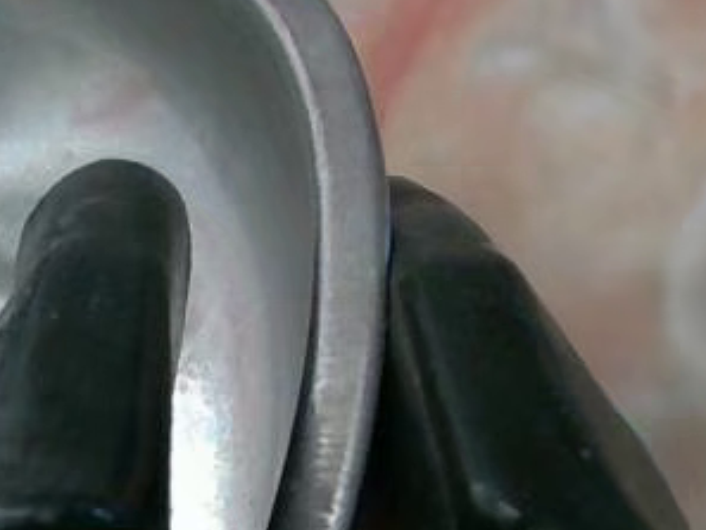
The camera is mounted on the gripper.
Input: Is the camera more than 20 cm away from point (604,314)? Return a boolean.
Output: false
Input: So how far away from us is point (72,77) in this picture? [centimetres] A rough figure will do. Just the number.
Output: 16
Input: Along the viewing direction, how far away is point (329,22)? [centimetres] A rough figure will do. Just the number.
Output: 10
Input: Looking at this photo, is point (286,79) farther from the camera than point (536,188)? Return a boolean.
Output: false
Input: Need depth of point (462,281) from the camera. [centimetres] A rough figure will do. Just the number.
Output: 7
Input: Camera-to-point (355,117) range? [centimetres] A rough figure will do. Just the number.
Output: 9
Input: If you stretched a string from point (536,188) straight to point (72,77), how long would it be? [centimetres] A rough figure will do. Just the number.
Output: 8
